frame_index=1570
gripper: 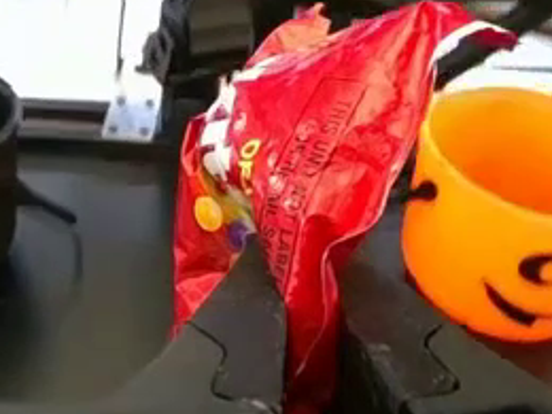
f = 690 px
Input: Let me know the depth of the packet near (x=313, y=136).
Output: ~0.094 m
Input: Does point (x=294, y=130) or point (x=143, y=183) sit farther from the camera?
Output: Point (x=143, y=183)
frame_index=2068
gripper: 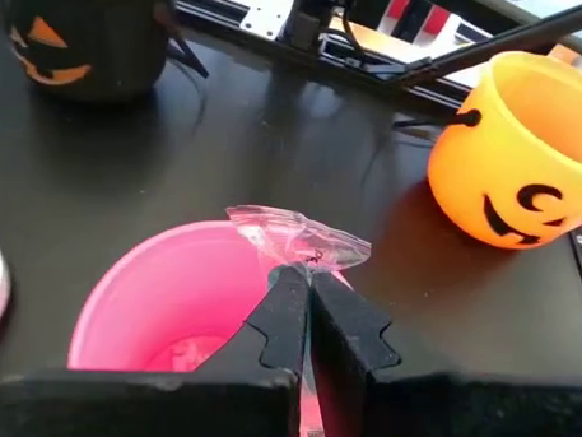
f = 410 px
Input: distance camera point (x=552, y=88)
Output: ~0.443 m
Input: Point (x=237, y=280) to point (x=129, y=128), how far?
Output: ~0.232 m
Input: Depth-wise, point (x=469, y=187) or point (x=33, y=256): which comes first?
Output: Point (x=33, y=256)
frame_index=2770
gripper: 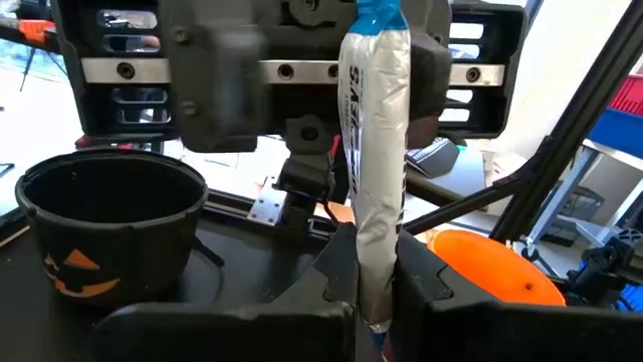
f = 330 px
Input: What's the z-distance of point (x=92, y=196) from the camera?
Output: ~0.408 m
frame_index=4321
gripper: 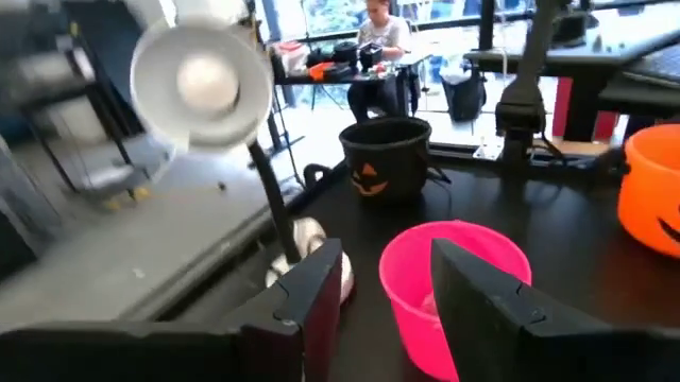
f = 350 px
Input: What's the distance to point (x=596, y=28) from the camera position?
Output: ~1.050 m
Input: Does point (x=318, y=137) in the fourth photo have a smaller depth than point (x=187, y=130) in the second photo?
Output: No
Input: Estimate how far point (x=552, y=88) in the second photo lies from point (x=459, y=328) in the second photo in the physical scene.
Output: ~0.265 m
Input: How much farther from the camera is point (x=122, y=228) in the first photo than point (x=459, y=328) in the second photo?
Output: 0.196 m
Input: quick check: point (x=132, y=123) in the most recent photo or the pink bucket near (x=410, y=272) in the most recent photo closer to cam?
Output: The pink bucket near (x=410, y=272) in the most recent photo
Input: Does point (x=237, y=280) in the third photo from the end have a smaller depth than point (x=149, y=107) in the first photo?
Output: Yes
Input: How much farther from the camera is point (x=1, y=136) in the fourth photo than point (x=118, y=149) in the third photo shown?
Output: 2.101 m
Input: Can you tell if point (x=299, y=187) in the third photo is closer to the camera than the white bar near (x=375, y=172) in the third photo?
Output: No
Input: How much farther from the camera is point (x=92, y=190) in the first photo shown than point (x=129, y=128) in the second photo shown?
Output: 0.208 m
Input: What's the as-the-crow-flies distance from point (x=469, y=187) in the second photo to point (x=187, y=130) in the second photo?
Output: ~0.281 m
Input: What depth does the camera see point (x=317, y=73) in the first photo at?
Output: ~0.100 m
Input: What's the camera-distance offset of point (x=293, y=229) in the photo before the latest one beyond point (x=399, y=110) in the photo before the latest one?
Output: ~0.493 m
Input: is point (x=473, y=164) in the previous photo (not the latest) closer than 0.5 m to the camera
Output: No
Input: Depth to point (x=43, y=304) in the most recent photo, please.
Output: ~1.892 m
